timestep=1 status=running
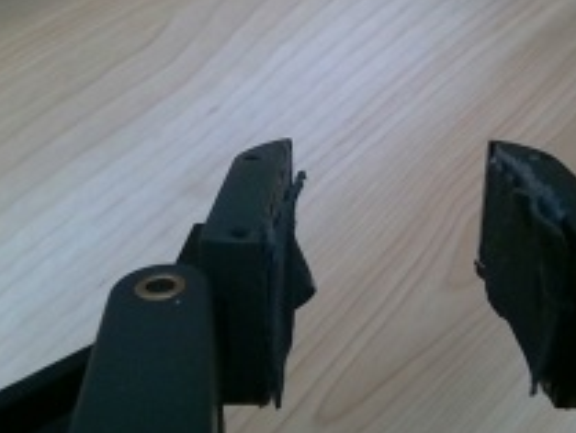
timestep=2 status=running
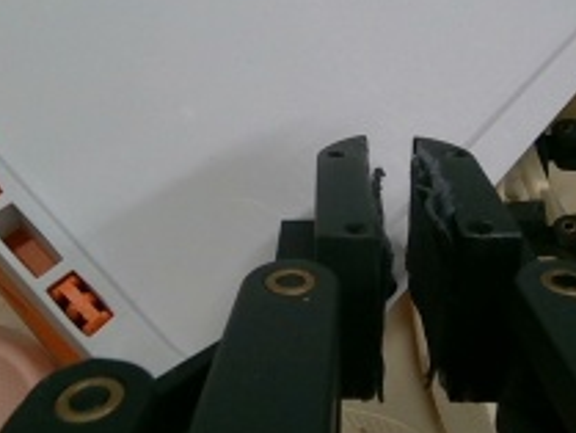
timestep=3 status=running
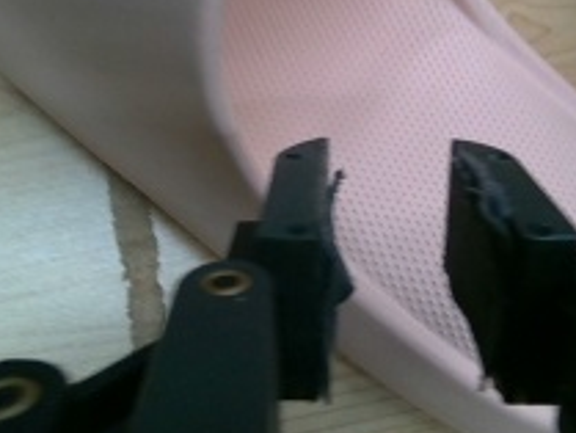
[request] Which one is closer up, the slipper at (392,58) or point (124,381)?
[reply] Comparing the slipper at (392,58) with point (124,381), the nearer to the camera is point (124,381).
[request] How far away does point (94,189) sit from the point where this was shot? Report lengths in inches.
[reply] The distance from the camera to point (94,189) is 5.8 in.
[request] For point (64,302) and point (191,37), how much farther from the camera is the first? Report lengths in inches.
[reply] From the camera, point (64,302) is more distant than point (191,37) by 1.5 in.
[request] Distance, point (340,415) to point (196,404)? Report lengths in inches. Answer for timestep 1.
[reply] The distance from point (340,415) to point (196,404) is 5.1 in.
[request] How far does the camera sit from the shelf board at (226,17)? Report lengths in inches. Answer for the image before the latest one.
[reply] The shelf board at (226,17) is at a depth of 4.8 in.
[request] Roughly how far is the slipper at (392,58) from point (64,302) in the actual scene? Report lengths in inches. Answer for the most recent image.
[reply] Straight-line distance, the slipper at (392,58) to point (64,302): 3.9 in.
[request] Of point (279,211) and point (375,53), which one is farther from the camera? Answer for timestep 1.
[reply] Comparing how far point (375,53) and point (279,211) are from the camera, the farther is point (375,53).
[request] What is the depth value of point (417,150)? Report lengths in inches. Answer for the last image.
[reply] Looking through the camera, point (417,150) is about 5.8 in away.
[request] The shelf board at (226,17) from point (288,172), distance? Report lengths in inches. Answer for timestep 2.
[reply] distance from the shelf board at (226,17) to point (288,172) is roughly 1.8 in
